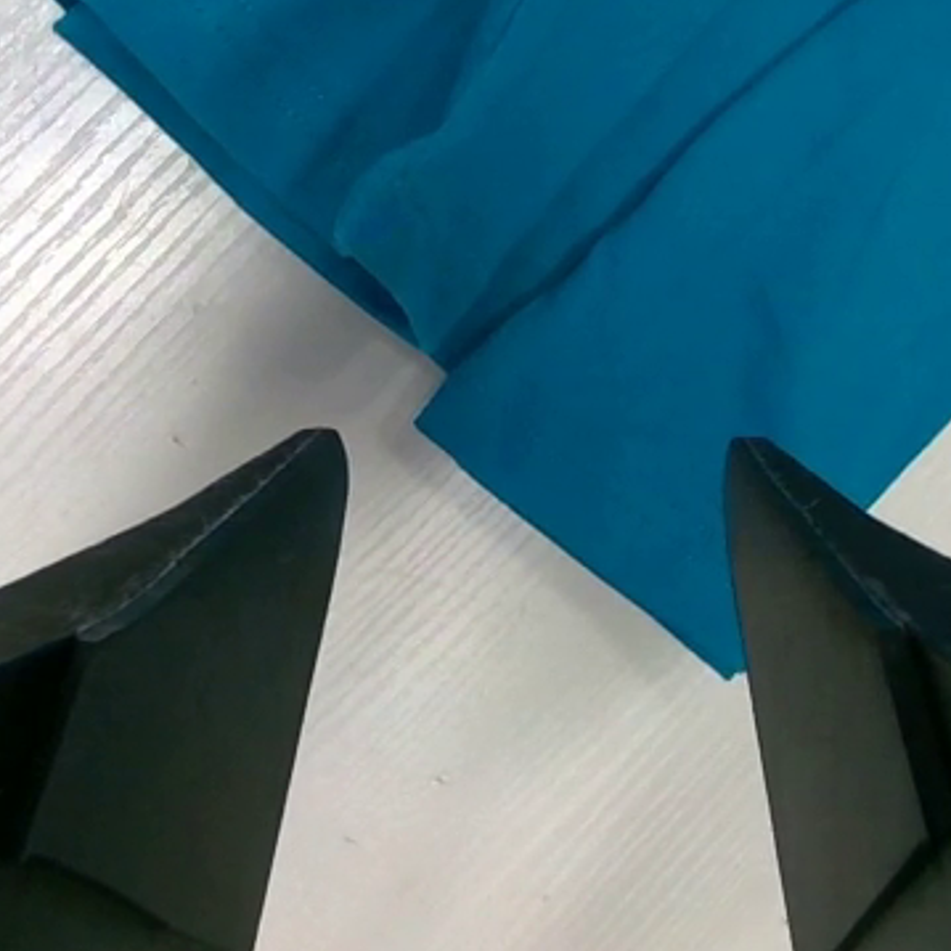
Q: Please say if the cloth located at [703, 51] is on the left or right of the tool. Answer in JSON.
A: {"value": "right"}
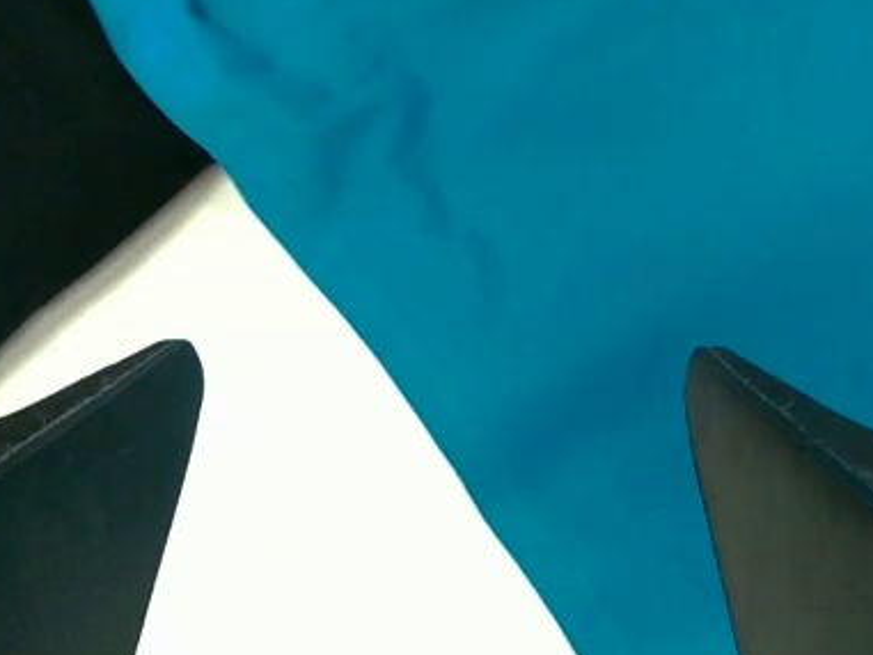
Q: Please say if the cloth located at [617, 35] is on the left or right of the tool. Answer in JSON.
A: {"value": "right"}
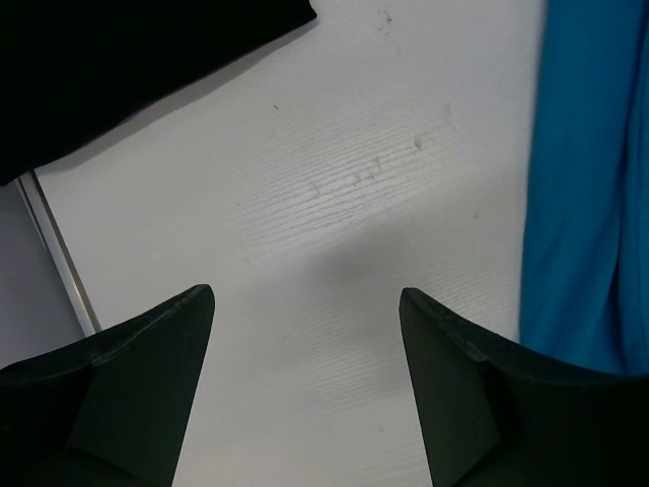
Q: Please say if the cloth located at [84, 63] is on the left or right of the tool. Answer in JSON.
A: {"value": "left"}
